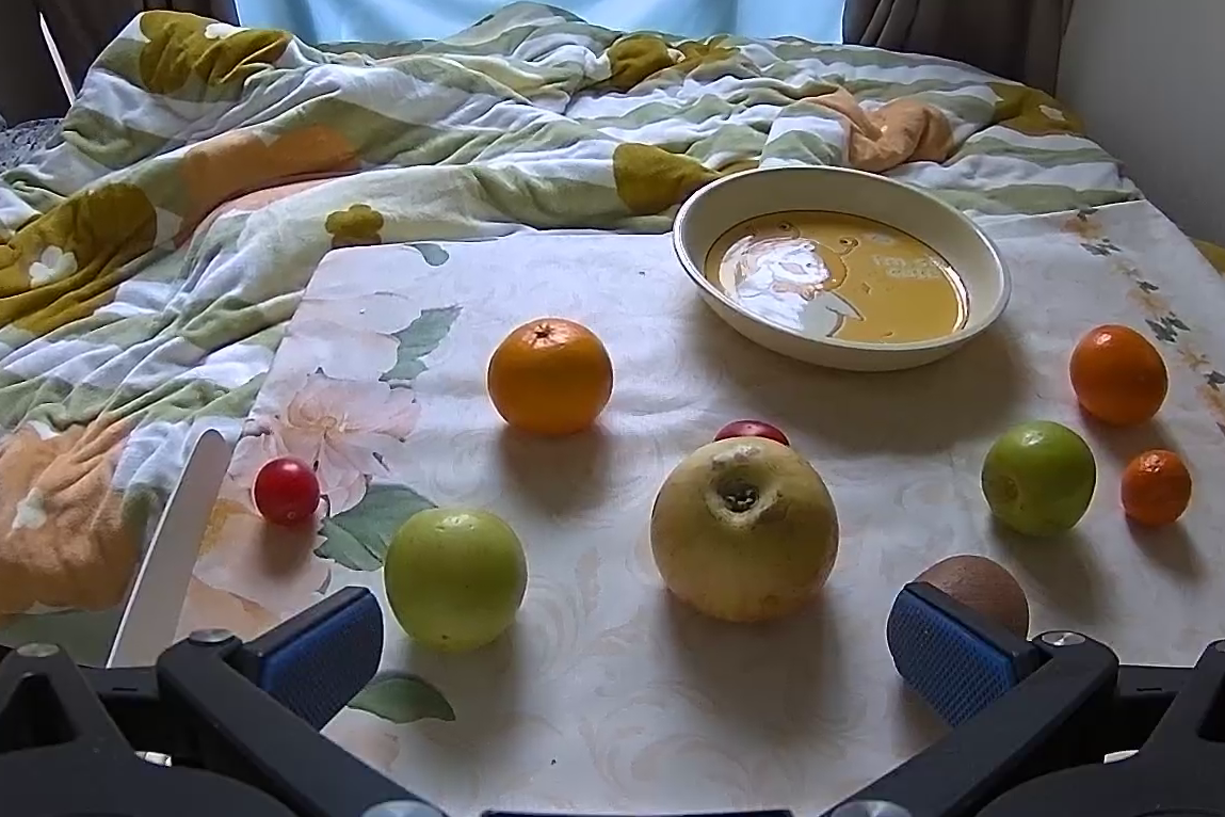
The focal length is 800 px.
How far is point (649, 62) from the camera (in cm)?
120.1
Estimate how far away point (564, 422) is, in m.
0.361
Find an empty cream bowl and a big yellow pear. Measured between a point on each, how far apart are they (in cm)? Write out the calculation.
Empty cream bowl: pixel (840, 266), depth ≈ 47.5 cm
Big yellow pear: pixel (743, 530), depth ≈ 27.3 cm
Gap in the image plane ≈ 15.8 cm
Depth gap = 47.5 - 27.3 = 20.2 cm
Total distance = √(gap in the image plane² + depth gap²) = √(15.8² + 20.2²) = 25.6 cm
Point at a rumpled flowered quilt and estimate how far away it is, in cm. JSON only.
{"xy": [231, 199], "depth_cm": 87.8}
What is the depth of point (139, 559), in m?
0.589
